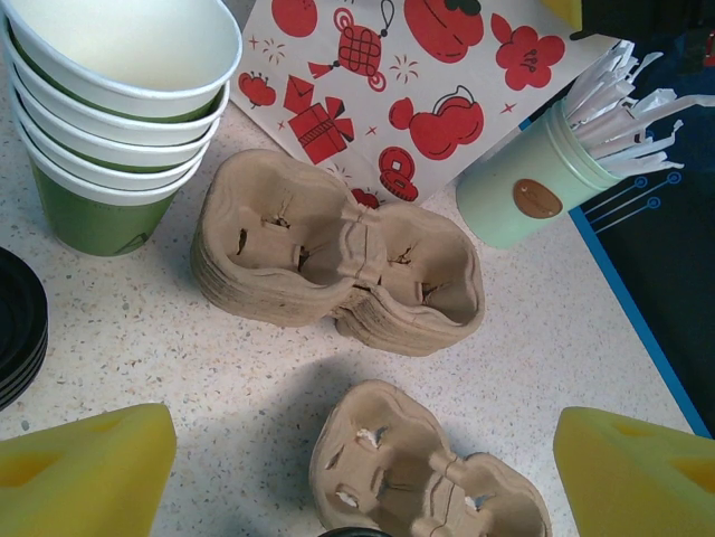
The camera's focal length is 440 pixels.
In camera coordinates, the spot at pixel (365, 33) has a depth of 316 millimetres.
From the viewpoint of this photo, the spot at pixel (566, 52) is 270 millimetres away.
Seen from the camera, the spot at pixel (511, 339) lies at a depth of 484 millimetres.
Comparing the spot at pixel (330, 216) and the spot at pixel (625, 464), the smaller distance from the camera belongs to the spot at pixel (625, 464).
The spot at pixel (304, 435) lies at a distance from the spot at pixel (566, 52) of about 312 millimetres.
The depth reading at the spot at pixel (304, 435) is 317 millimetres.
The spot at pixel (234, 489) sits 278 millimetres from the camera.
